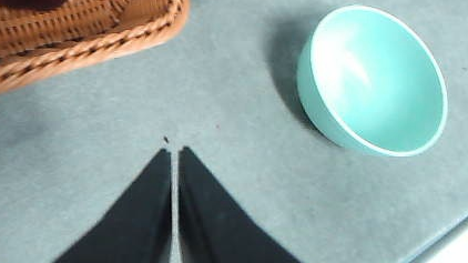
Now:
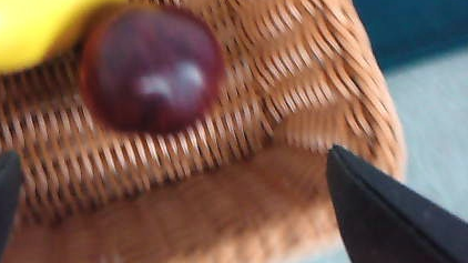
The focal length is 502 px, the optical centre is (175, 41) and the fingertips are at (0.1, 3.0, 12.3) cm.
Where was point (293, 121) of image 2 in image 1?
[128, 6]
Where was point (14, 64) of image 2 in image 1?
out of view
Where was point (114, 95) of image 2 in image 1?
out of view
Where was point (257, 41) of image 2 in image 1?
out of view
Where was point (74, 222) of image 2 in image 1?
out of view
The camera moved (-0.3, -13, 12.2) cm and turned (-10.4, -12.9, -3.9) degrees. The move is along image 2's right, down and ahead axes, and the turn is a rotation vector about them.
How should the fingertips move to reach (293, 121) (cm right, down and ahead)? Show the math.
In image 1: (128, 6)
Lens distortion: small
Corrected for the turn = (128, 6) rotated by (10.4, 12.9, 3.9) degrees = (248, -88)
Shift in y = -88 - 121 = -209 px
Pixels from centre = -88 - 41 = -129 px
Depth = (focal length * move down - pixels from centre * move ahead) / shift = (502 * (-13) - (-129) * 12.2) / (-209) = (-6526 - (-1573.8)) / (-209) = -4952.2 / (-209) = 23.7 cm
Right of the camera = (x - centre x) * depth / focal length = (293 - 175) * 23.7 / 502 = 5.6 cm
Down from the camera = (y - centre y) * depth / focal length = (121 - 41) * 23.7 / 502 = 3.8 cm
From the fingertips = (right, down, depth) - fingertips = (5.6, 3.8, 23.7) - (0.1, 3.0, 12.3) = (5.5, 0.8, 11.4) cm
Is that point where the fingertips would close? no
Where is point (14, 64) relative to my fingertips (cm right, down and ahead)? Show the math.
In image 1: out of view, so can't triangulate
Estimated depth: about 20.5 cm
Right of the camera = (x - centre x) * depth / focal length = (14 - 175) * 20.5 / 502 = -6.6 cm
Down from the camera = (y - centre y) * depth / focal length = (64 - 41) * 20.5 / 502 = 0.9 cm
From the fingertips = (right, down, depth) - fingertips = (-6.6, 0.9, 20.5) - (0.1, 3.0, 12.3) = (-6.7, -2.1, 8.2) cm
Is that point where the fingertips would close? no
